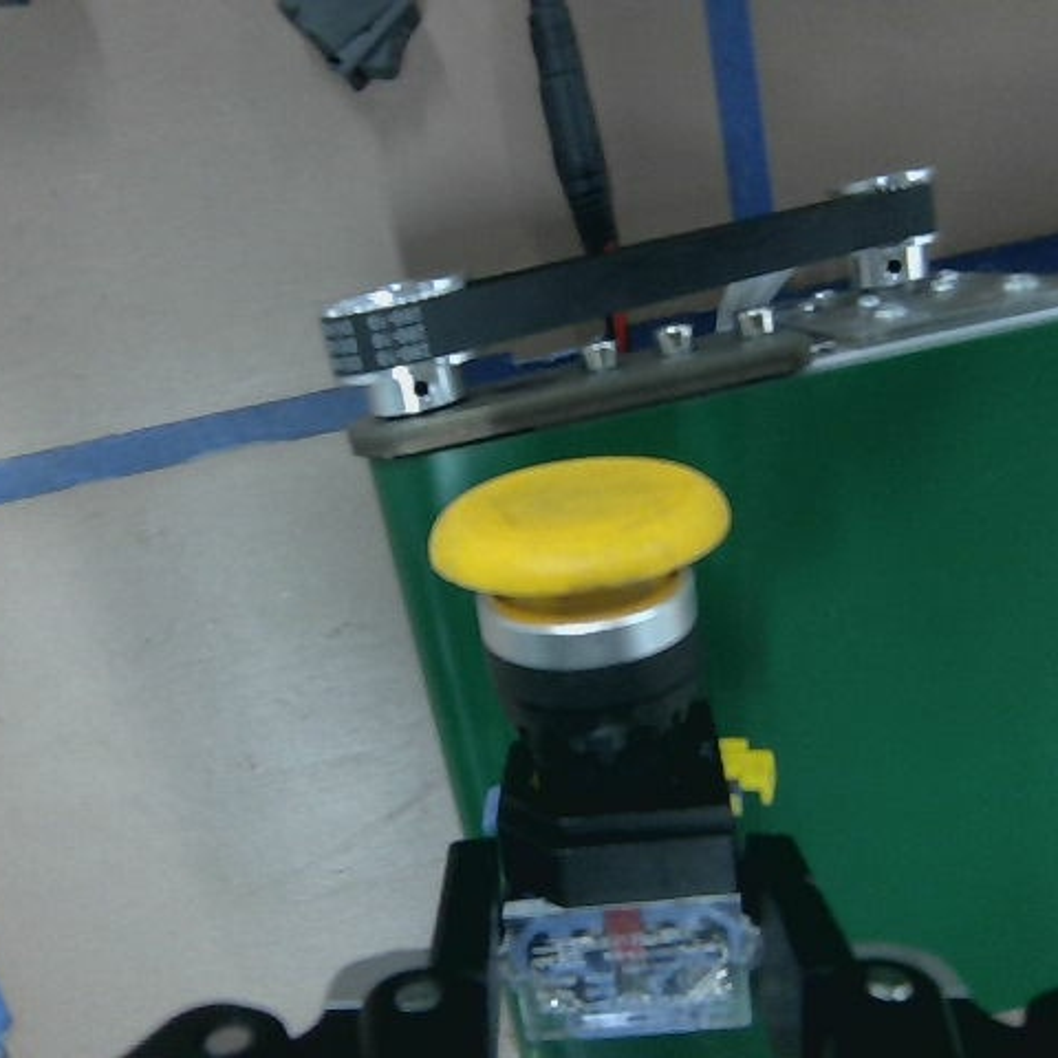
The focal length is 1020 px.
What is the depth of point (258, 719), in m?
0.265
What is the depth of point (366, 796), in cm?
27.4
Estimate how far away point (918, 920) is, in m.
0.213
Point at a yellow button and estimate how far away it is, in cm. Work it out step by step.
Position in the image: (574, 527)
Opposite edges: (431, 551), (725, 502)
Size in the image = √((725 − 431)² + (551 − 502)²) = 298 px
Physical size ≈ 3.8 cm
Depth = focal length × physical size / size in the image = 1020 × 3.8 / 298 = 13.0 cm
